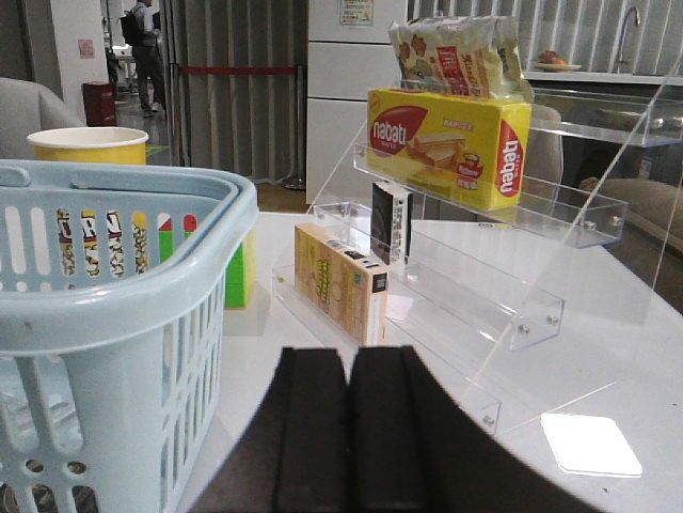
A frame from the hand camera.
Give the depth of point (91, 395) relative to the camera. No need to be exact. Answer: approx. 9 inches
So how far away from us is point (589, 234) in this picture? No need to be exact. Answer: approx. 15 inches
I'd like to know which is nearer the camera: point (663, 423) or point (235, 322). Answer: point (663, 423)
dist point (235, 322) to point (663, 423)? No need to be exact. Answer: approx. 16 inches
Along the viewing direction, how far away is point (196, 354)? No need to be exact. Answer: approx. 12 inches
